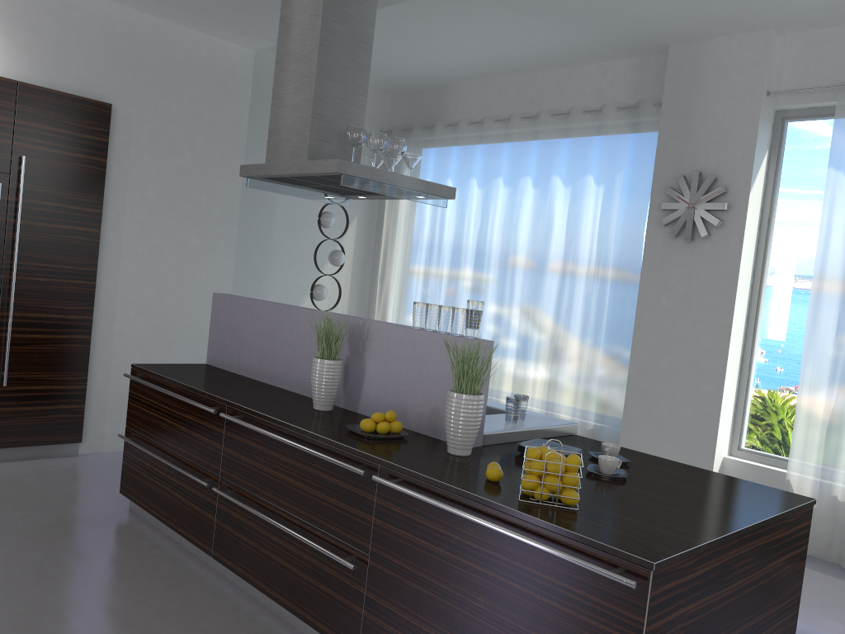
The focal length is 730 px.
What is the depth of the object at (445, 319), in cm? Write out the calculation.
Edge pixels: (446, 305), (444, 333)
Physical size ~ 12.1 cm
Apparent size = sqrt((446 - 444)**2 + (333 - 305)**2) = 28 px
Distance from the camera = focal length * physical size / apparent size = 730 * 12.1 / 28 = 315.5 cm
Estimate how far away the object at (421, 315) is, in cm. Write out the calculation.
Edge pixels: (420, 302), (418, 328)
Physical size ~ 12.0 cm
Apparent size = sqrt((420 - 418)**2 + (328 - 302)**2) = 26 px
Distance from the camera = focal length * physical size / apparent size = 730 * 12.0 / 26 = 336.9 cm
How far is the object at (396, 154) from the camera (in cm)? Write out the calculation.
Edge pixels: (403, 138), (391, 171)
Physical size ~ 20.7 cm
Apparent size = sqrt((403 - 391)**2 + (171 - 138)**2) = 35 px
Distance from the camera = focal length * physical size / apparent size = 730 * 20.7 / 35 = 431.7 cm
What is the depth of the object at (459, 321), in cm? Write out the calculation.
Edge pixels: (459, 307), (457, 335)
Physical size ~ 12.0 cm
Apparent size = sqrt((459 - 457)**2 + (335 - 307)**2) = 28 px
Distance from the camera = focal length * physical size / apparent size = 730 * 12.0 / 28 = 312.9 cm
